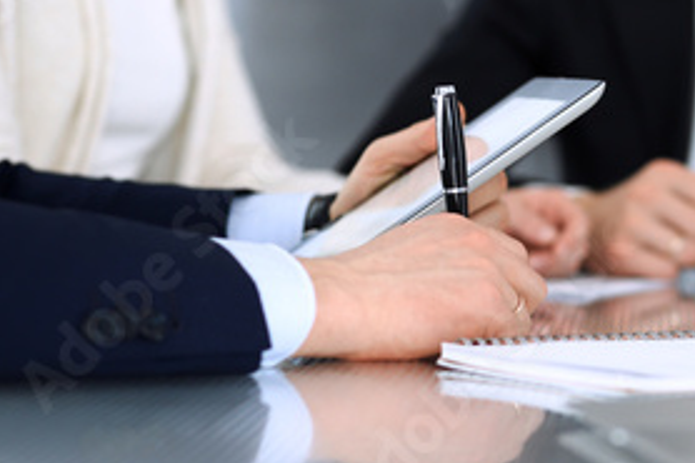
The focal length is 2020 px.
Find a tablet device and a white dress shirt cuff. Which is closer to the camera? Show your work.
Tablet device: at (483, 161), depth: about 97.1 cm
White dress shirt cuff: at (278, 296), depth: about 85.9 cm
Comparison: 85.9 < 97.1
Closer to the camera: white dress shirt cuff
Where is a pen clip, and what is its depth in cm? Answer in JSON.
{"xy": [441, 121], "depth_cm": 96.8}
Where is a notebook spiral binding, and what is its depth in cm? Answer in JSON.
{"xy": [616, 336], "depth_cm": 93.8}
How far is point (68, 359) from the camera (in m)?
0.827
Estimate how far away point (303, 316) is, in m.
0.869
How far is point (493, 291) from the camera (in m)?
0.912
